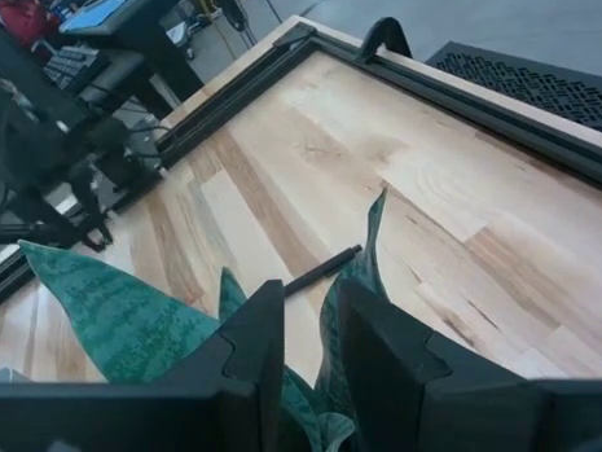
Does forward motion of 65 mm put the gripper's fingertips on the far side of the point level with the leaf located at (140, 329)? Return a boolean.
True
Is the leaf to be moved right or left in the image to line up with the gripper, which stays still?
right
